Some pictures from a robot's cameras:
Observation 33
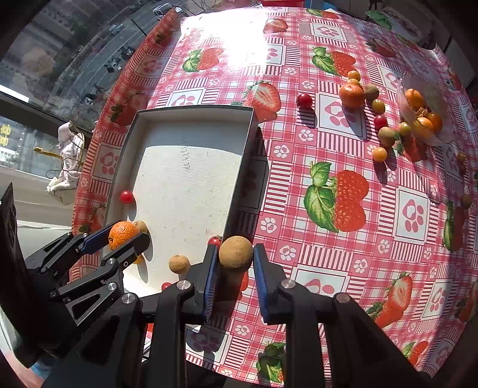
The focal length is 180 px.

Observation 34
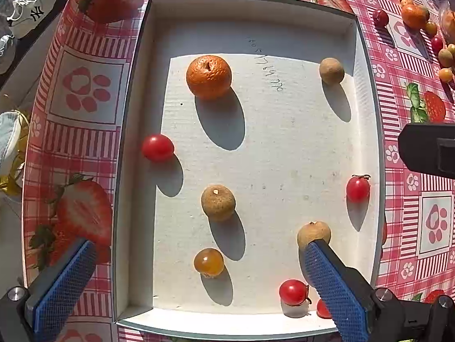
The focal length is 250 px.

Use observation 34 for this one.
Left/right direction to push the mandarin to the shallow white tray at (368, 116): right.
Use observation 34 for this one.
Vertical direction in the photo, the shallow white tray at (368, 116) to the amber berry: down.
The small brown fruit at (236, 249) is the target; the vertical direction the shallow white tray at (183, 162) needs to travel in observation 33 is down.
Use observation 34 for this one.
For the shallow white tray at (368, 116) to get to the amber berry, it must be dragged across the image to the left.
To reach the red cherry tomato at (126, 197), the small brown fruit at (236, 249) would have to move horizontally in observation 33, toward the left.
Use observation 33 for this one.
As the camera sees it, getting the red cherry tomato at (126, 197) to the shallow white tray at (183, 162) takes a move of 10 centimetres right, 5 centimetres up and 1 centimetre back.
